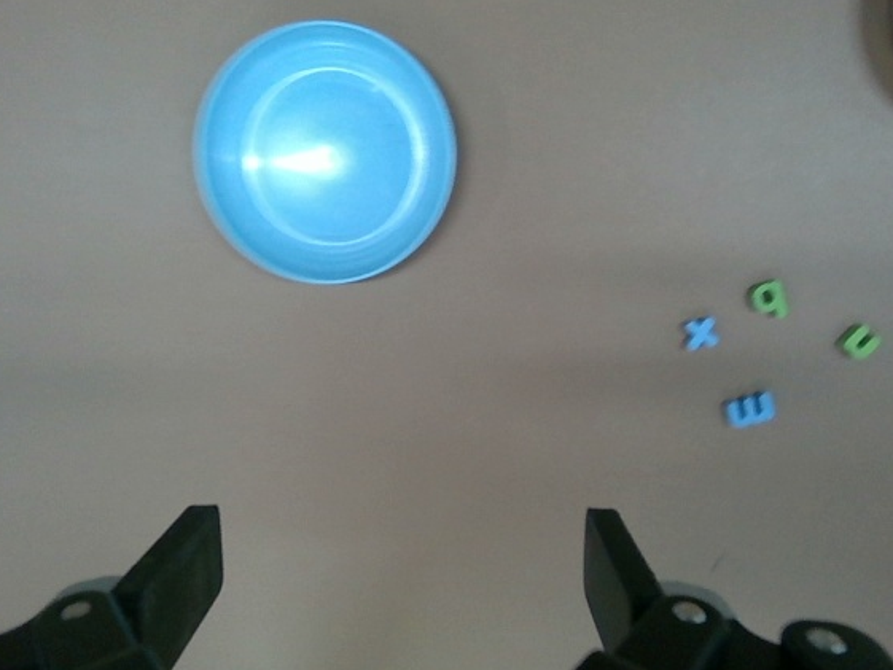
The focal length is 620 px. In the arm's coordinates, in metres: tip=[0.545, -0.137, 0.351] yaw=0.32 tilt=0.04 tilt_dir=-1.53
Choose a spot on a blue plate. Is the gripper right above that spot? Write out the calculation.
Blue plate: at (328, 150)
Spot straight below the gripper: (434, 327)
Error right in the picture ~ -0.082 m
Error up in the picture ~ 0.146 m
Picture right, in the arm's axes = (cos(yaw), sin(yaw)) = (cos(0.32), sin(0.32)) = (0.949, 0.315)
Picture up, in the arm's axes = (-sin(yaw), cos(yaw)) = (-0.315, 0.949)
Move = error right * picture right + error up * picture up = -0.082 * (0.949, 0.315) + 0.146 * (-0.315, 0.949) = (-0.124, 0.113) m
Target = tip + move = (0.545, -0.137) + (-0.124, 0.113) = (0.421, -0.024) m
Length of the move = sqrt((-0.124)**2 + 0.113**2) = 0.168 m
Lined up (within 0.02 m)? 0.168 >= 0.02, so no
